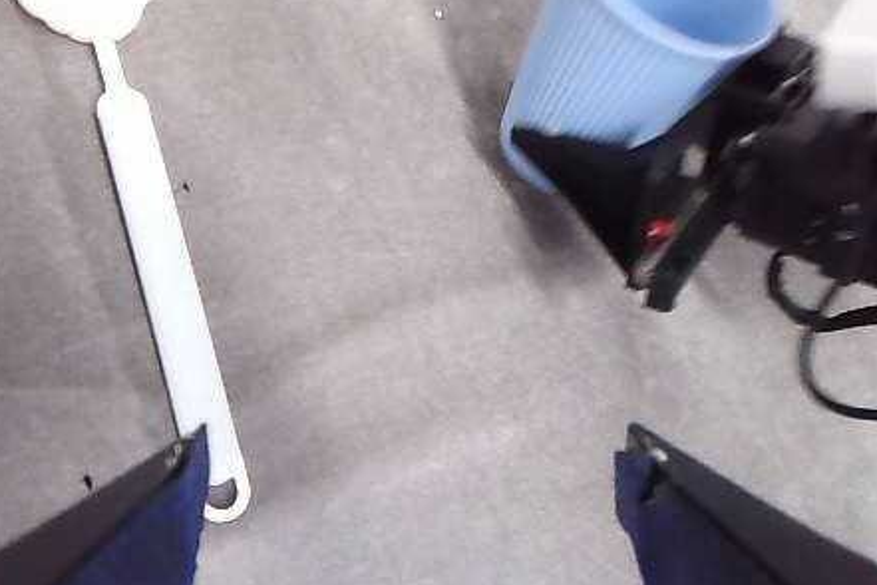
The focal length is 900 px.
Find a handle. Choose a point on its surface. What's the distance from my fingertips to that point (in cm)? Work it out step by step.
Where the fingertips would meet: at (416, 458), depth ≈ 13.3 cm
Handle: at (166, 273), depth ≈ 32.9 cm
Ahead = object depth − fingertip depth = 32.9 − 13.3 = 19.6 cm
Right of the fingertips ≈ -9.1 cm
Down from the fingertips ≈ -2.8 cm
Total distance = √(ahead² + right² + down²) = √(19.6² + (-9.1)² + (-2.8)²) = 21.8 cm
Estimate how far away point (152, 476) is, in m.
0.112
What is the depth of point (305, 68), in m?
0.415
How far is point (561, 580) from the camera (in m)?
0.355
